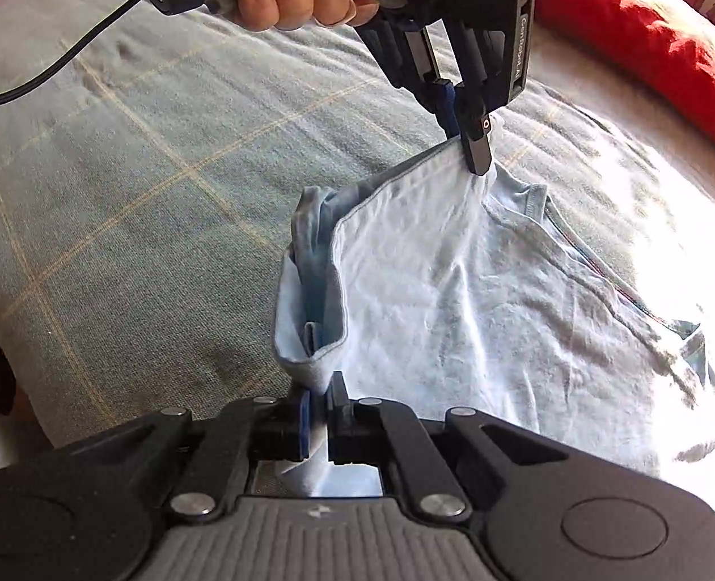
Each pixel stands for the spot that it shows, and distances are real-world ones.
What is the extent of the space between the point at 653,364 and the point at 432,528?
0.880 ft

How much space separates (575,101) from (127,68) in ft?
1.566

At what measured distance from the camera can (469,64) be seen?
18.6 cm

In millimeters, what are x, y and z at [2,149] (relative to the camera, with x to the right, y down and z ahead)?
(-291, -118, 243)

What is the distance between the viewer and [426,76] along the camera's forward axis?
0.222 meters

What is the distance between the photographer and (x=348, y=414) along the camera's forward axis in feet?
0.332

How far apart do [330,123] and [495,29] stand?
6.78 inches

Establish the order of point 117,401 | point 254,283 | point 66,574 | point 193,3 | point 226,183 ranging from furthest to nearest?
point 226,183
point 254,283
point 117,401
point 193,3
point 66,574

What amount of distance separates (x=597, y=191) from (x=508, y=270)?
0.151 m

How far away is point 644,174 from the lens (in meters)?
0.363

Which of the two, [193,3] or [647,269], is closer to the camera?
[193,3]

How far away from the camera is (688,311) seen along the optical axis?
0.274 meters

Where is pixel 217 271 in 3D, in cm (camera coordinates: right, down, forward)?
(-8.0, -1.1, 23.2)

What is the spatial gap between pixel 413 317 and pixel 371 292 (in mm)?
26

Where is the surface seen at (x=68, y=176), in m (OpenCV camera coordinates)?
(-0.204, -0.082, 0.241)

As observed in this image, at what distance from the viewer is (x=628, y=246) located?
295 mm

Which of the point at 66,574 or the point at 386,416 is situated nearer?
the point at 66,574

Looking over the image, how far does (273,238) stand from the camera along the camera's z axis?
24.8 cm

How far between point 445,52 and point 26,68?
459 mm

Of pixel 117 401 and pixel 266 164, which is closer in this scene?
pixel 117 401

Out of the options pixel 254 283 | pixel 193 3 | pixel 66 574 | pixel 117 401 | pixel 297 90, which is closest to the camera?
pixel 66 574

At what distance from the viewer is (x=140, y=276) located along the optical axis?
22.2 cm

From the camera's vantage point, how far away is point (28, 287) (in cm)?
20.2
